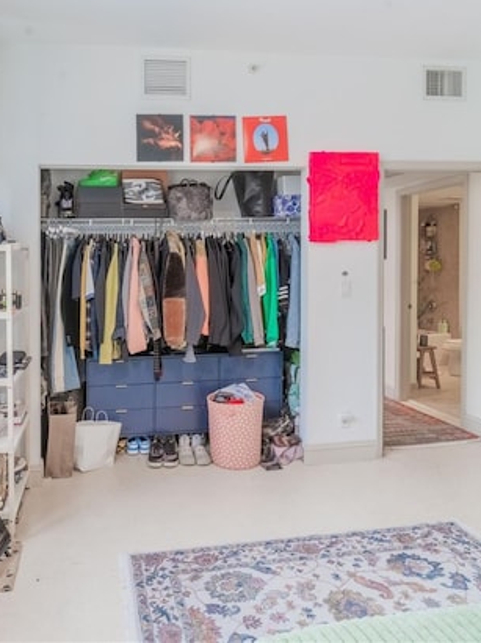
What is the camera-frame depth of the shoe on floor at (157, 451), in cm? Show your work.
Edges: (159, 436), (154, 467)
Actual span across the view ≈ 21.7 cm
Span in the image = sqrt((159 - 154)^2 + (467 - 436)^2) = 31 px
Focal length ≈ 520 px
Depth = focal length * actual span / span in the image = 520 * 21.7 / 31 = 364.0 cm
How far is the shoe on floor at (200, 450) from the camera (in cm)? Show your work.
Edges: (197, 434), (204, 465)
Actual span across the view ≈ 22.7 cm
Span in the image = sqrt((204 - 197)^2 + (465 - 434)^2) = 32 px
Depth = focal length * actual span / span in the image = 520 * 22.7 / 32 = 368.9 cm
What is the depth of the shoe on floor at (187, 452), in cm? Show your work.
Edges: (183, 434), (188, 466)
Actual span across the view ≈ 22.0 cm
Span in the image = sqrt((188 - 183)^2 + (466 - 434)^2) = 32 px
Depth = focal length * actual span / span in the image = 520 * 22.0 / 32 = 357.5 cm
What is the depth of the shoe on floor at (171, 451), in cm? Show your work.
Edges: (170, 435), (170, 467)
Actual span across the view ≈ 22.1 cm
Span in the image = 467 - 435 = 32 px
Depth = focal length * actual span / span in the image = 520 * 22.1 / 32 = 359.1 cm
